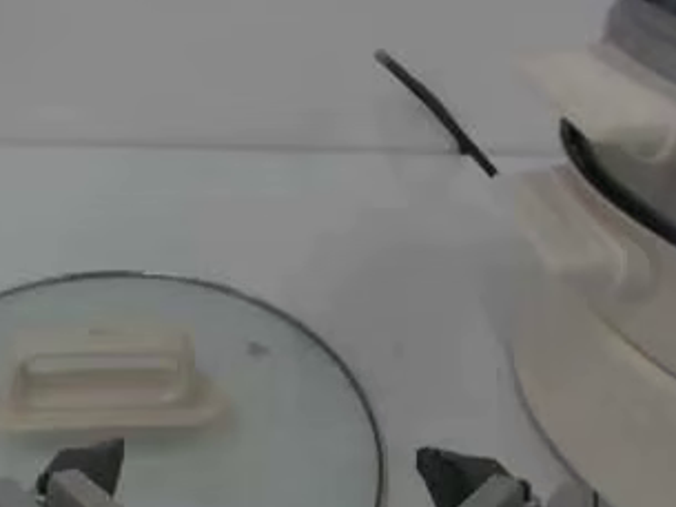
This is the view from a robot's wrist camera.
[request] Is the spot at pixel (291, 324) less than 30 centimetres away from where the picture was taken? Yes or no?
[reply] No.
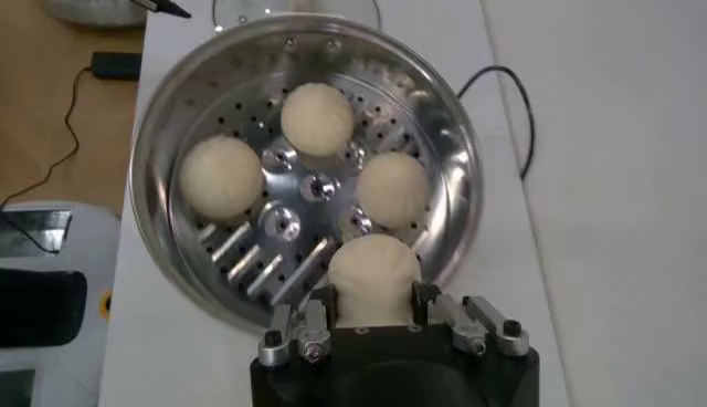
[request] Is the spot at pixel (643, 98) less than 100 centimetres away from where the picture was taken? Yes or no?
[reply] Yes.
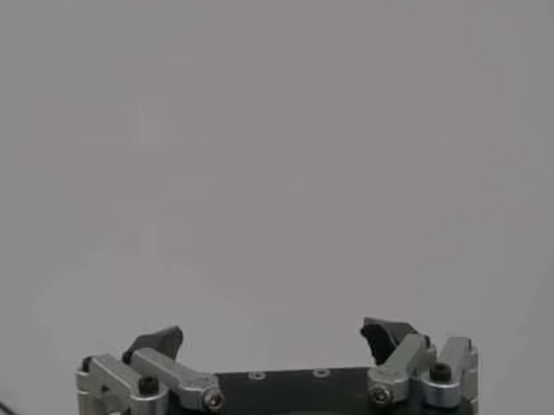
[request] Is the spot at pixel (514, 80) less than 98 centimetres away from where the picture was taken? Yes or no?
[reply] Yes.
